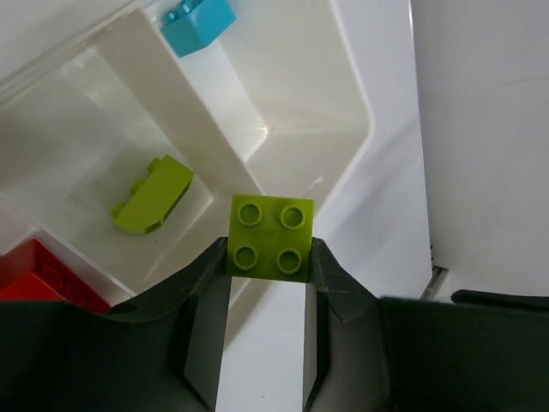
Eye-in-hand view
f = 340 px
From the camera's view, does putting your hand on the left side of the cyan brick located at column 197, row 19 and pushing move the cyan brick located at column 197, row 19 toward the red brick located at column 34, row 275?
No
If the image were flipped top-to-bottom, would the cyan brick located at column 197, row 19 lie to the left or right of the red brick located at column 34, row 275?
Right
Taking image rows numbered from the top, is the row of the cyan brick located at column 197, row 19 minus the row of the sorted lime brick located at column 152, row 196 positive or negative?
Negative
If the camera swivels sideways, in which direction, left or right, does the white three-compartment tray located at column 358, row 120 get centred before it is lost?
Right
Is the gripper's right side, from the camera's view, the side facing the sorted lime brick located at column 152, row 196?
No
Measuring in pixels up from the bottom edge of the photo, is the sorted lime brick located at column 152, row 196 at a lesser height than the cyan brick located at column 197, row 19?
Yes
